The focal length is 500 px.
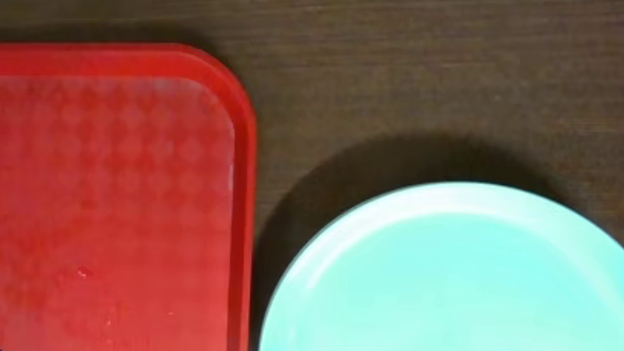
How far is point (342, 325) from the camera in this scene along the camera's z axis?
0.853 feet

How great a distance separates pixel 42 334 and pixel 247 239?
5.49 inches

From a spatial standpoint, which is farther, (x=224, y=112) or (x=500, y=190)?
(x=224, y=112)

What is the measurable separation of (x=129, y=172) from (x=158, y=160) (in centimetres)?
1.9

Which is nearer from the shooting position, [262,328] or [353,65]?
[262,328]

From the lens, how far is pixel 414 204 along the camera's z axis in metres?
0.248

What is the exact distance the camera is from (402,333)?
0.260m

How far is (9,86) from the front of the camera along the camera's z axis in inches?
10.85

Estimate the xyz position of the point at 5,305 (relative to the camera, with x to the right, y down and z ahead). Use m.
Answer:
(-0.184, 0.078, 0.274)

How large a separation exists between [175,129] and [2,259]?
5.25 inches

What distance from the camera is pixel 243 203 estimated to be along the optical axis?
0.868 ft

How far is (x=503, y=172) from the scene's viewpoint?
0.881 ft

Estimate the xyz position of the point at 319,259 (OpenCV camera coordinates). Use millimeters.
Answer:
(3, 42, 250)

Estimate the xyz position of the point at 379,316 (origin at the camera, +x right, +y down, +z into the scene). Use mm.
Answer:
(34, 73, 260)

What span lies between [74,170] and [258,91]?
116mm

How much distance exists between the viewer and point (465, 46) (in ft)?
0.887

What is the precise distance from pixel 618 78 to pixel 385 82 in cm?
11.2

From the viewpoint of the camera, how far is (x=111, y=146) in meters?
0.273

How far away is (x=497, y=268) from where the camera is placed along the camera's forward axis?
25.8 cm

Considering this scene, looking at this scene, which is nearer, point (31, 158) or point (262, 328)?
point (262, 328)

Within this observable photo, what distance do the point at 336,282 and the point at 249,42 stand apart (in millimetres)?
138
